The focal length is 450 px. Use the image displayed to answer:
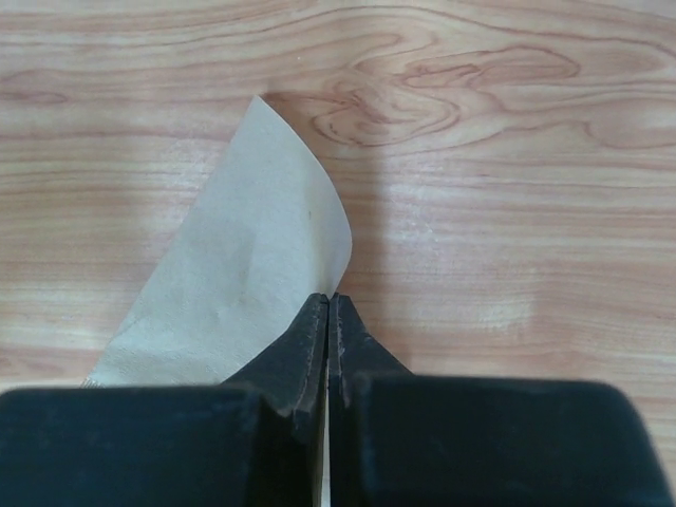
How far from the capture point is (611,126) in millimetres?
144

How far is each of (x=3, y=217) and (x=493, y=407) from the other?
178 mm

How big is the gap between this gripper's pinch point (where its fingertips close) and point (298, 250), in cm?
1.9

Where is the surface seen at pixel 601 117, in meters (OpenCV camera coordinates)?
(0.083, -0.043, 0.143)

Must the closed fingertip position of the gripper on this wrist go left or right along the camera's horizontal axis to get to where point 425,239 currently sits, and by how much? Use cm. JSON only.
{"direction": "right", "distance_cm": 3.9}

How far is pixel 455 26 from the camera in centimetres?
13.5

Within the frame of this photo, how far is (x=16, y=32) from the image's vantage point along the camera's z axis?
0.136m

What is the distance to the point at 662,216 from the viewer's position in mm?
153

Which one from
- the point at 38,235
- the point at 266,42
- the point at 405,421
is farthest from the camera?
the point at 38,235

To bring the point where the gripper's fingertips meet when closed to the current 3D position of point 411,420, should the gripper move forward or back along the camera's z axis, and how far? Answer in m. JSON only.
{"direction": "back", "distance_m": 0.117}

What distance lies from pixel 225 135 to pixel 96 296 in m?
0.077

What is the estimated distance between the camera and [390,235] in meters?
0.156

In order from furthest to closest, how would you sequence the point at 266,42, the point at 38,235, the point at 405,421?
the point at 38,235 > the point at 266,42 > the point at 405,421

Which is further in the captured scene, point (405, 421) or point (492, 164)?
point (492, 164)

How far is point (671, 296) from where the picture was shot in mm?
162

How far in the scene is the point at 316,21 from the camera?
0.134 m

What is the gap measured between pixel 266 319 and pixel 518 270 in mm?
90

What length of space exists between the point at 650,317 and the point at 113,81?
201mm

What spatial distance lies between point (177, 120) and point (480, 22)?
9.8cm

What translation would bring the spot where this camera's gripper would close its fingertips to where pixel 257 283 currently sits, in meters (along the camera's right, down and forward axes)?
(-0.019, -0.007, 0.008)

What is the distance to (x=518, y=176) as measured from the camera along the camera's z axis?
0.149 m

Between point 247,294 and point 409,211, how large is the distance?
0.063 metres

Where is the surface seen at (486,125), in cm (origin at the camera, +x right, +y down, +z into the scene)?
(4.7, -4.1, 14.4)

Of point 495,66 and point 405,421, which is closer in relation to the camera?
point 405,421

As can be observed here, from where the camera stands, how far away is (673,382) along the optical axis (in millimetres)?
174

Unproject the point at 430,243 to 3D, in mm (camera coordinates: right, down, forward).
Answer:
(32, -3, 157)

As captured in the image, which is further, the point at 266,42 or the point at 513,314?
the point at 513,314
